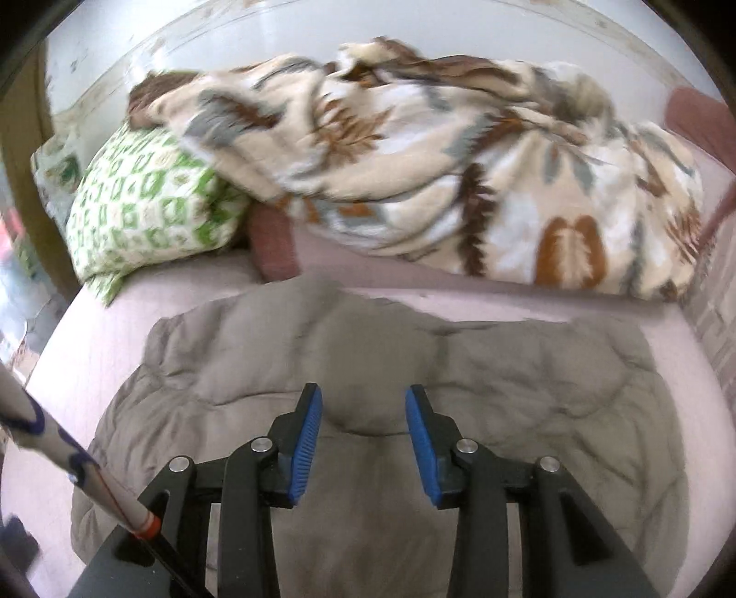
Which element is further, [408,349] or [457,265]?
[457,265]

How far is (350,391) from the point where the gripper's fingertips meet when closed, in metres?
0.02

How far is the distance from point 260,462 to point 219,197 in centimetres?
34.1

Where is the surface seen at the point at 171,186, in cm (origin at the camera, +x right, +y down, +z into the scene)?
(-23.1, -15.8, 25.6)

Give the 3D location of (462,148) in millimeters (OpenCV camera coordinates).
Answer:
(117, -198, 276)

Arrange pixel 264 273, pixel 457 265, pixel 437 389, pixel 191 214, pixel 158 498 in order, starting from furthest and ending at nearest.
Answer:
pixel 264 273 > pixel 457 265 > pixel 191 214 > pixel 437 389 > pixel 158 498

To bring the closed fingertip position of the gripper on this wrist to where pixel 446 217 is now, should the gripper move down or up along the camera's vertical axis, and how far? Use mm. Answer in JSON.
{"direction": "up", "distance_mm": 153}

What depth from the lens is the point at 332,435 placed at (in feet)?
0.44

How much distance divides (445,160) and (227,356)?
30.0 centimetres

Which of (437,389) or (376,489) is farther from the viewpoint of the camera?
(437,389)

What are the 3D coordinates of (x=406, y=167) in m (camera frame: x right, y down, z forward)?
(0.050, -0.174, 0.294)

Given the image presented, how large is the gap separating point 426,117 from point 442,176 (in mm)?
95

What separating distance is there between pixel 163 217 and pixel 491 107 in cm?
44.5

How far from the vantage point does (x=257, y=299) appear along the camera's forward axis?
0.19m

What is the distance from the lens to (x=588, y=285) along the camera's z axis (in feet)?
0.94

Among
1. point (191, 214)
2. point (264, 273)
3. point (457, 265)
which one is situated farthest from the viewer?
point (264, 273)

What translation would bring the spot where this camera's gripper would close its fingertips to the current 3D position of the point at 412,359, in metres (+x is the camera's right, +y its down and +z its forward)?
(0.028, -0.012, 0.037)

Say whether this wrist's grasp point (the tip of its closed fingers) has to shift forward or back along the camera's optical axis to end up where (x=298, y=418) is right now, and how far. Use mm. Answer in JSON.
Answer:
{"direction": "back", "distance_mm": 39}

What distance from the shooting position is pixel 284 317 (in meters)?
0.18

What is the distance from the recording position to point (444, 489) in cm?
6.2

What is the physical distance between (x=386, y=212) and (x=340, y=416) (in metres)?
0.24

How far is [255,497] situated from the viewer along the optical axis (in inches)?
2.13

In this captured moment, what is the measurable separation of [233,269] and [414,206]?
301mm

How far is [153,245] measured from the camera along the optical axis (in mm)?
303

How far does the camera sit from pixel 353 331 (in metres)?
0.17

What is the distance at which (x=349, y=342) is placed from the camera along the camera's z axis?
168 millimetres

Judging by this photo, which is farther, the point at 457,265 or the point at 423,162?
the point at 457,265
